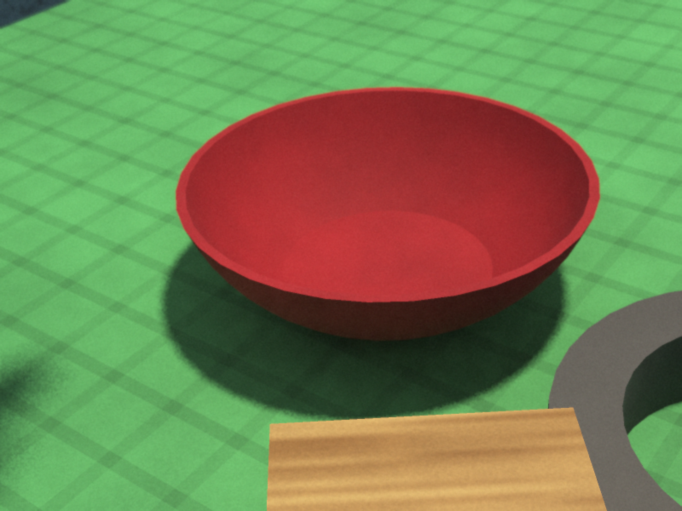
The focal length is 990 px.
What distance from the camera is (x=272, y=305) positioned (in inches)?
10.43

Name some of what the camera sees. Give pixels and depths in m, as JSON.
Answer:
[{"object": "bowl", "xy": [388, 209], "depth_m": 0.345}]

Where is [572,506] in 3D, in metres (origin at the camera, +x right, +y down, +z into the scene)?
(0.040, 0.044, 0.173)

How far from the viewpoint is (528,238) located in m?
0.311

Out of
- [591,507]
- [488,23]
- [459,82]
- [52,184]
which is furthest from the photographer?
[488,23]

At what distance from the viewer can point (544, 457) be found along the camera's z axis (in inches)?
7.19

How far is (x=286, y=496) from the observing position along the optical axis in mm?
177

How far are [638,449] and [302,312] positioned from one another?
0.305ft

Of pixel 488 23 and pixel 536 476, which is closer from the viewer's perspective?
pixel 536 476

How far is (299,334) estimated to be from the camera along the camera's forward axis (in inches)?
11.69

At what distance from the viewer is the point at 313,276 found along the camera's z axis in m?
0.314

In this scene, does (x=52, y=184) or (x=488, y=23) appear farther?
(x=488, y=23)

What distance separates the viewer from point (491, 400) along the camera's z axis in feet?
0.884

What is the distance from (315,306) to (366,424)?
6.6 cm

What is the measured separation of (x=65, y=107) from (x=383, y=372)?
0.226m

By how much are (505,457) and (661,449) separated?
0.087 metres

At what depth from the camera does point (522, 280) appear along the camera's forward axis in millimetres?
256

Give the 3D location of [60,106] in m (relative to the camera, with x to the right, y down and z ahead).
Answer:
(-0.124, -0.065, 0.436)
